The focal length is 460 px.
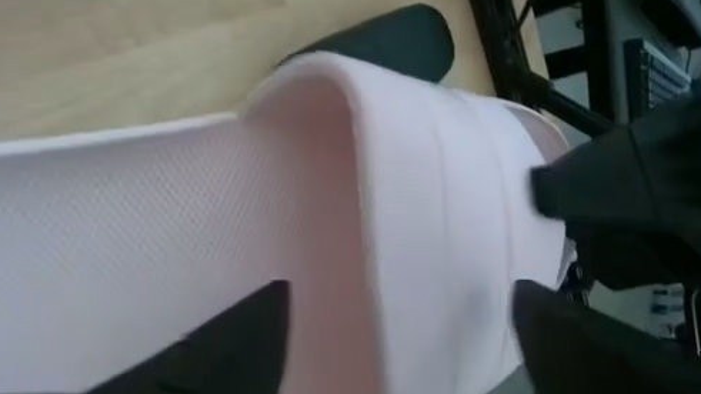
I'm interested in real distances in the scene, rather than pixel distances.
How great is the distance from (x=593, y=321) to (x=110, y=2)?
0.295 metres

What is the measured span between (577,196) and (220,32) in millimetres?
269

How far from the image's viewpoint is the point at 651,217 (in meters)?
0.132

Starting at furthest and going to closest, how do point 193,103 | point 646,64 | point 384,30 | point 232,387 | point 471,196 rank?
point 646,64 > point 384,30 > point 193,103 > point 471,196 > point 232,387

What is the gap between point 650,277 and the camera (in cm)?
16.0

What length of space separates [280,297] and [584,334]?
5.8 centimetres

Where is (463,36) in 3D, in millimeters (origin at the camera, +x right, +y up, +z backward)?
(133, 188, -549)

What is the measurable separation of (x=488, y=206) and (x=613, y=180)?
0.041 m

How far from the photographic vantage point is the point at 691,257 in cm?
14.8

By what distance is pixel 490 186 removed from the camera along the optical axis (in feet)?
0.397

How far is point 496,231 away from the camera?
0.402 ft

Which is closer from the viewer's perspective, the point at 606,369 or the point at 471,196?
the point at 606,369

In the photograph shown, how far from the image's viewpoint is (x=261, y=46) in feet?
1.128

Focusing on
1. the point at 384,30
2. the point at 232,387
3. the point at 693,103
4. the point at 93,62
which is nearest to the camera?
the point at 232,387

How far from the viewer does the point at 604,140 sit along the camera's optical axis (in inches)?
5.31

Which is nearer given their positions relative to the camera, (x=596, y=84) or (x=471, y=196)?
(x=471, y=196)

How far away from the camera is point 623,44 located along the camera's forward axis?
0.779 meters

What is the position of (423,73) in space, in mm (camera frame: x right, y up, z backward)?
(65, 110, -417)

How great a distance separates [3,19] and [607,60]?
0.828 meters

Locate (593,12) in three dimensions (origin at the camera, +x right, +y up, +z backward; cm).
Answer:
(42.1, 32.0, -80.3)

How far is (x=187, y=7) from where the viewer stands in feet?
1.003

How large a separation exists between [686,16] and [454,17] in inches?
24.41

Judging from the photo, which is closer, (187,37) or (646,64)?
(187,37)
